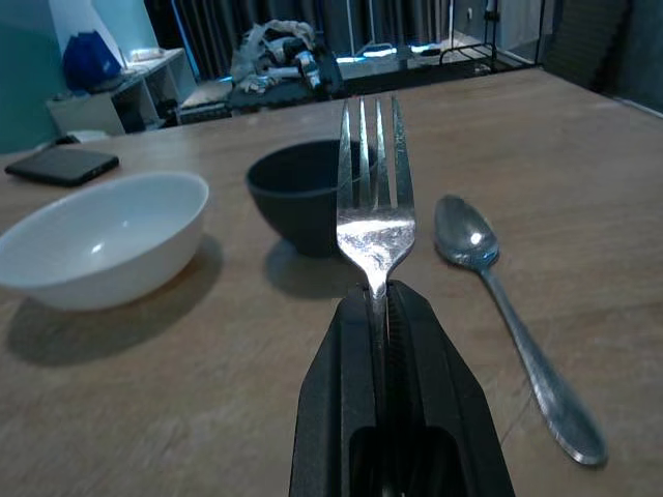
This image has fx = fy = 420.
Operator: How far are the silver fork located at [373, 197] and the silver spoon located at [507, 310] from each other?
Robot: Straight line: 121 mm.
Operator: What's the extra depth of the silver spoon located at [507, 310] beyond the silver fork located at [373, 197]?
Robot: Around 82 mm deeper.
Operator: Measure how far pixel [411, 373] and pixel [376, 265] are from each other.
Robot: About 44 mm.
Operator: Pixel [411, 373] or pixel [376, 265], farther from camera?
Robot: The farther one is pixel [376, 265].
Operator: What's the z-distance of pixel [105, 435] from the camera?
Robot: It's about 193 mm away.
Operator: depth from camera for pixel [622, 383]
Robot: It's roughly 178 mm from the lens.
